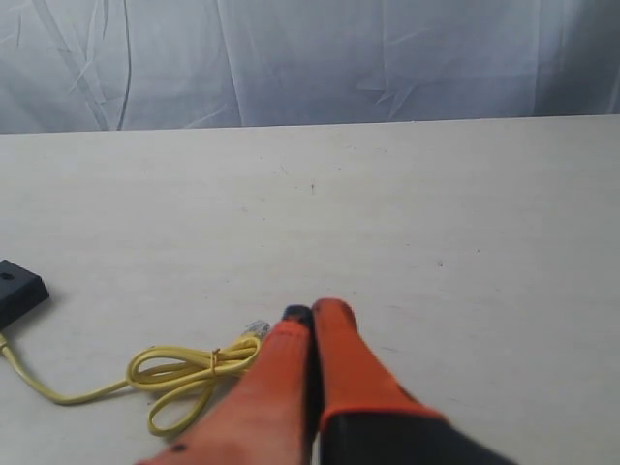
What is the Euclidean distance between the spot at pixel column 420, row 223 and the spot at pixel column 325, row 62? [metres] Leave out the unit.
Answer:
0.382
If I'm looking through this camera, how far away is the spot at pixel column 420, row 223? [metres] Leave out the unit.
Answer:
0.465
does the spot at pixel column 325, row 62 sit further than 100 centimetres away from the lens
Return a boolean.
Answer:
false
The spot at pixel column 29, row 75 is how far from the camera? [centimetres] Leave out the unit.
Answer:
85.3
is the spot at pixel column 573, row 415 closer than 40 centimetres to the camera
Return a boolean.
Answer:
true
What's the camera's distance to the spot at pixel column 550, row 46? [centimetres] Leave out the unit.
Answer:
68.9
